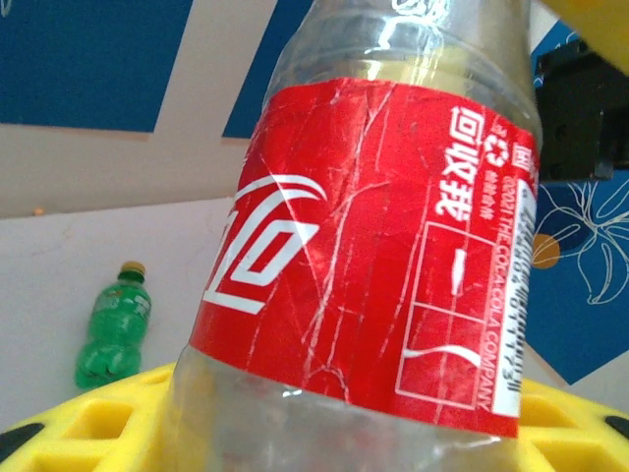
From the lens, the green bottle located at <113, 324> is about 40.7 centimetres away.
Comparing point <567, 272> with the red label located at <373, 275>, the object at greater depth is point <567, 272>.
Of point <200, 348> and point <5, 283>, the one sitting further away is point <5, 283>.
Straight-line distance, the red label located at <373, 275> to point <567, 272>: 69.3 centimetres.
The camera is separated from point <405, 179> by 6.3 centimetres.
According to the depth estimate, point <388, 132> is 6.4 centimetres from the camera.
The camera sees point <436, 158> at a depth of 6.4 centimetres.
